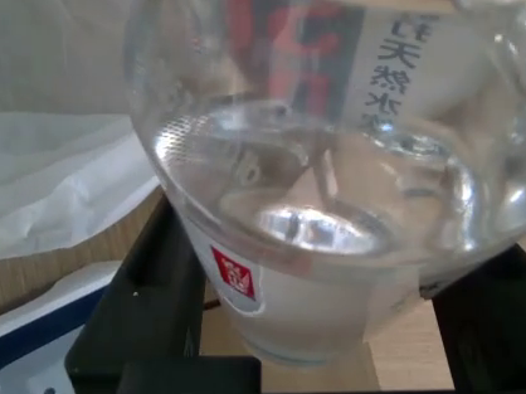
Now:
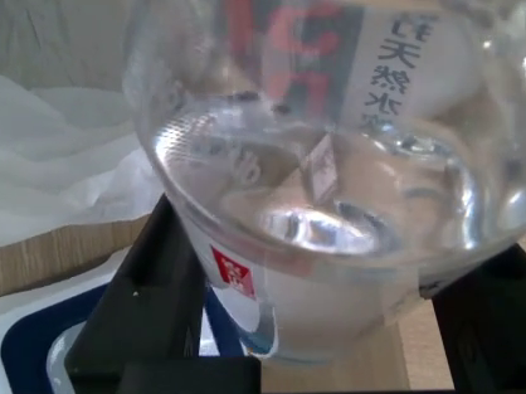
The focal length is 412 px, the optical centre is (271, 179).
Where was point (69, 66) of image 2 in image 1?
[1, 91]
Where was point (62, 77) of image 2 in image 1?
out of view
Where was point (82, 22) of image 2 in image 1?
[12, 44]
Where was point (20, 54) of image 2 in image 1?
out of view
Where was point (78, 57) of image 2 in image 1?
[10, 81]
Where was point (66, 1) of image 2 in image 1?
out of view
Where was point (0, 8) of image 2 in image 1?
out of view
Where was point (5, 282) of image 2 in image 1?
out of view
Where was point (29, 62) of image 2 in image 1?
out of view
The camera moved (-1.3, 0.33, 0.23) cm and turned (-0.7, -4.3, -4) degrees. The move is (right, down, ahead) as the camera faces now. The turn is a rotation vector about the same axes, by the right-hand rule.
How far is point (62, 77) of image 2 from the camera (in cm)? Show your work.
Same point in image 1: out of view, so can't triangulate
Depth by eye ≈ 22.4 cm
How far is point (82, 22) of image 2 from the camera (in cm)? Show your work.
Same point in image 1: (12, 44)
Lens distortion: small
Without the rotation = (12, 44) rotated by (0.7, 4.3, 4) degrees = (62, 28)
Shift in x = 62 - 82 = -20 px
Pixels from centre = 62 - 271 = -209 px
Depth = (focal length * move right - pixels from centre * move ahead) / shift = (412 * (-1.3) - (-209) * 0.23) / (-20) = (-535.6 - (-48.07)) / (-20) = -487.53 / (-20) = 24.4 cm
